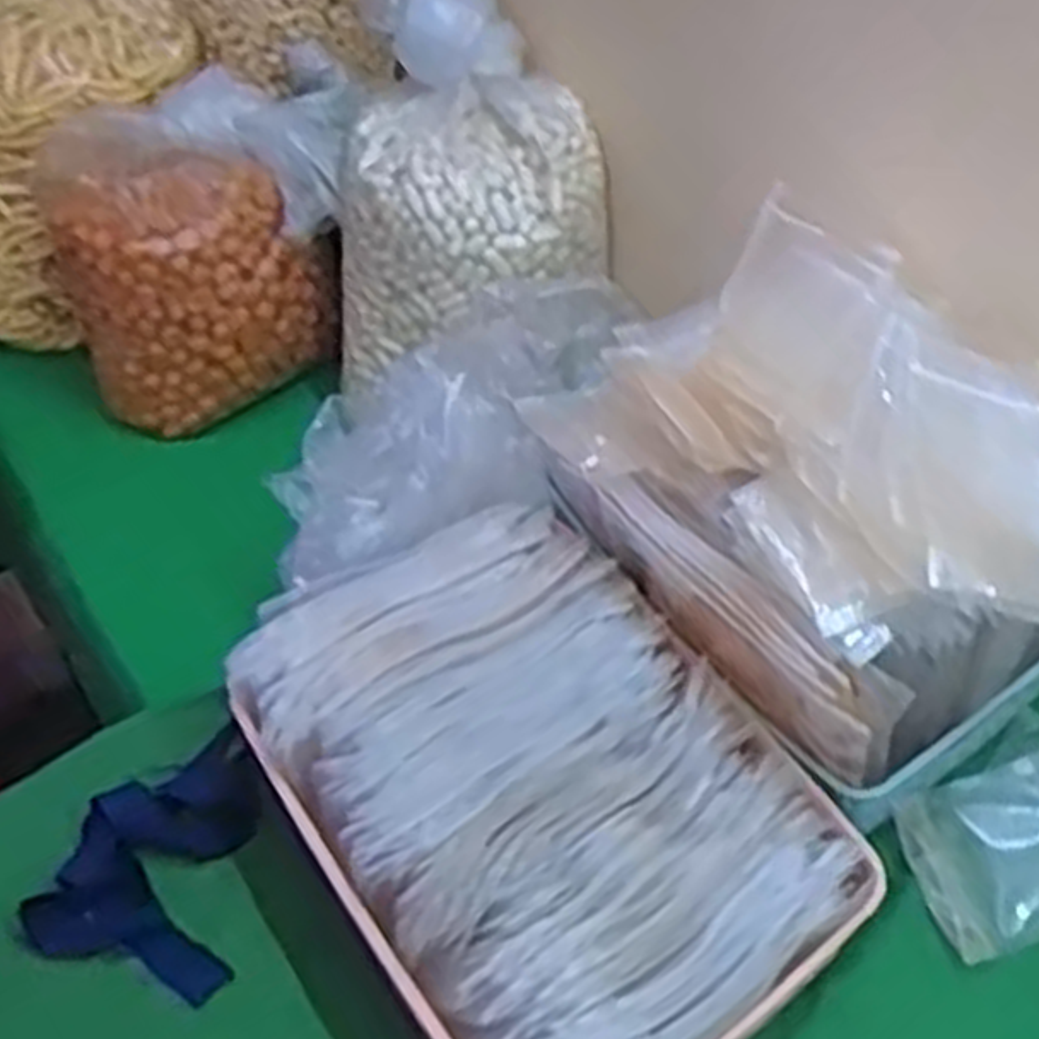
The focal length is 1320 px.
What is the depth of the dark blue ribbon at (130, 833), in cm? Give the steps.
Opposite edges: (210, 739), (208, 1003)
True span ≈ 14.8 cm
Span in pixels = sqrt((210 - 208)^2 + (1003 - 739)^2) = 264 px
Distance = focal length * true span / span in pixels = 1320 * 14.8 / 264 = 74.0 cm
